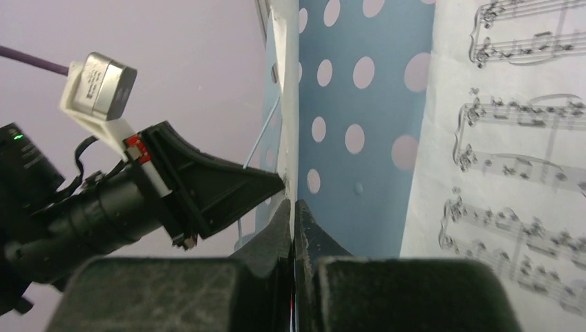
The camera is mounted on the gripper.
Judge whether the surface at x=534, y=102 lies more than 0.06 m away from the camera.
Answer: yes
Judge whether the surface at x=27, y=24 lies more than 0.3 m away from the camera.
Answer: yes
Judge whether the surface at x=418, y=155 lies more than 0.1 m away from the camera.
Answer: yes
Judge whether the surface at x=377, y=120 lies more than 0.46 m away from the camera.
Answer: no
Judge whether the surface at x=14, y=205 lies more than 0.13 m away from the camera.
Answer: yes
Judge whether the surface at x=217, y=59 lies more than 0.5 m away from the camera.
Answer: yes
